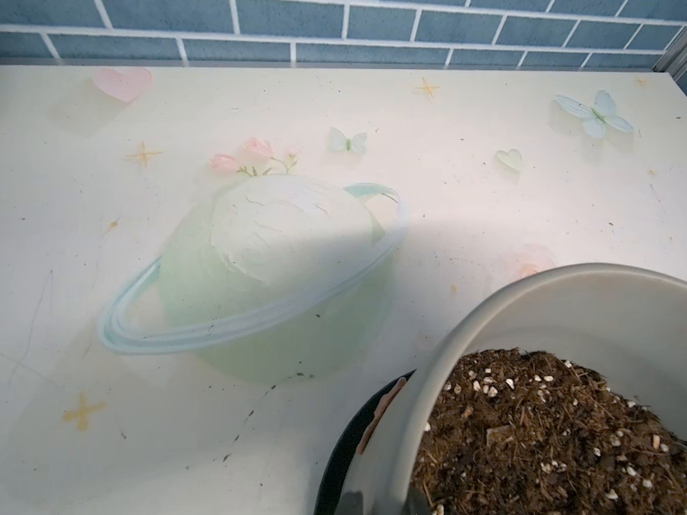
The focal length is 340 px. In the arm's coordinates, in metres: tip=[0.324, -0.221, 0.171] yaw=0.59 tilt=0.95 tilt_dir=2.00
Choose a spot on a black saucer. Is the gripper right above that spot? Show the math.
Black saucer: pixel (333, 481)
Spot straight below the gripper: (330, 490)
Gap right in the image ≈ 0.001 m
Gap up in the image ≈ 0.005 m
Image right, in the arm's axes = (cos(yaw), sin(yaw)) = (cos(0.59), sin(0.59)) = (0.831, 0.556)
Image up, in the arm's axes = (-sin(yaw), cos(yaw)) = (-0.556, 0.831)
Move = gap right · image right + gap up · image up = 0.001 · (0.831, 0.556) + 0.005 · (-0.556, 0.831) = (-0.002, 0.005) m
Goal = tip + move = (0.324, -0.221) + (-0.002, 0.005) = (0.322, -0.216) m
Length of the move = √((-0.002)² + 0.005²) = 0.005 m
Lined up (within 0.02 m)? 0.005 < 0.02, so yes
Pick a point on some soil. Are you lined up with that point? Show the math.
Soil: pixel (568, 493)
Spot straight below the gripper: (330, 490)
Gap right in the image ≈ 0.097 m
Gap up in the image ≈ -0.001 m
Image right, in the arm's axes = (cos(yaw), sin(yaw)) = (cos(0.59), sin(0.59)) = (0.831, 0.556)
Image up, in the arm's axes = (-sin(yaw), cos(yaw)) = (-0.556, 0.831)
Move = gap right · image right + gap up · image up = 0.097 · (0.831, 0.556) + (-0.001) · (-0.556, 0.831) = (0.081, 0.053) m
Goal = tip + move = (0.324, -0.221) + (0.081, 0.053) = (0.405, -0.168) m
Length of the move = √(0.081² + 0.053²) = 0.097 m
Lined up (within 0.02 m)? 0.097 ≥ 0.02, so no
